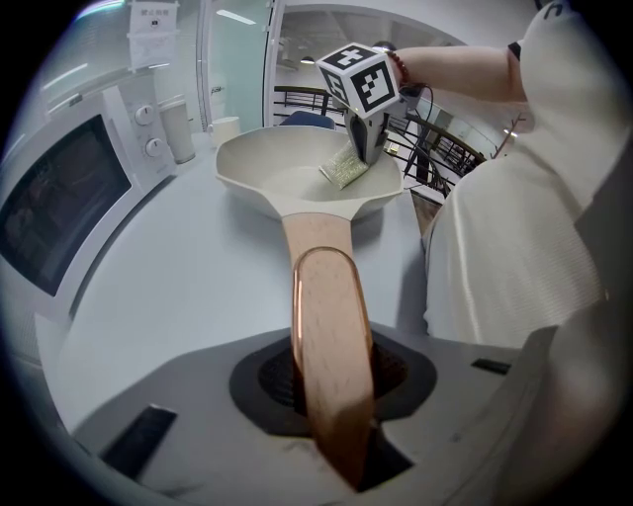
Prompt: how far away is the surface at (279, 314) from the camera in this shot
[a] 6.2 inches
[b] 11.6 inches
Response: [a]

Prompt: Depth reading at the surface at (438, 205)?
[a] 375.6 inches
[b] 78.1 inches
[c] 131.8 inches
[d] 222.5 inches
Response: [b]

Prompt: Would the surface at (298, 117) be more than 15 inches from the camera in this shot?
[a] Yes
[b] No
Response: [a]

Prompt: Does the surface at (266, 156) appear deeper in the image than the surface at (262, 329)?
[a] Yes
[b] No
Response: [a]

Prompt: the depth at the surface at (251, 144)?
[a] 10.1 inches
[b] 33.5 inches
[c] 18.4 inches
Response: [a]

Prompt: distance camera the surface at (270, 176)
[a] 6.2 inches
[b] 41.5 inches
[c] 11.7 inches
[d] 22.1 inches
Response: [c]

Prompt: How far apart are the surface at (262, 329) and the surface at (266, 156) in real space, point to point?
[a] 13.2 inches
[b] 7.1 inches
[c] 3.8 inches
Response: [a]

